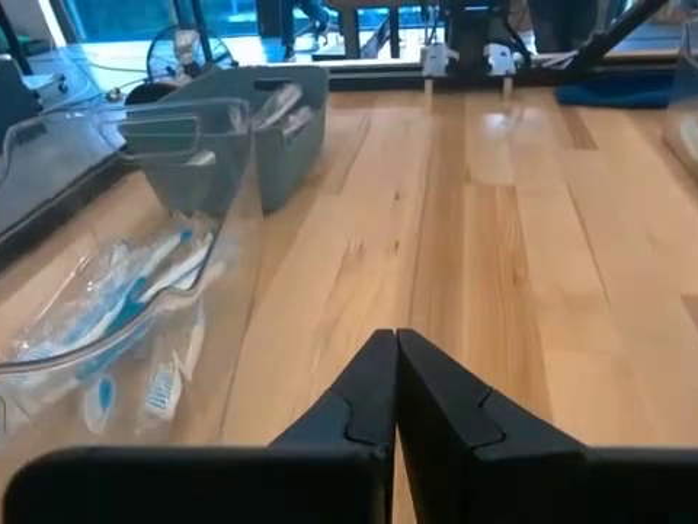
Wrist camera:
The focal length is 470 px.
From the viewpoint of this photo, the spot at (60, 274) is 14.4in away.
The spot at (338, 264) and the spot at (261, 306) are 2.6in apart.
The distance separating the spot at (575, 475) and the spot at (125, 402) is roughly 9.7in.
Straight-line distance, the spot at (314, 322) to the spot at (60, 274): 8.5in.
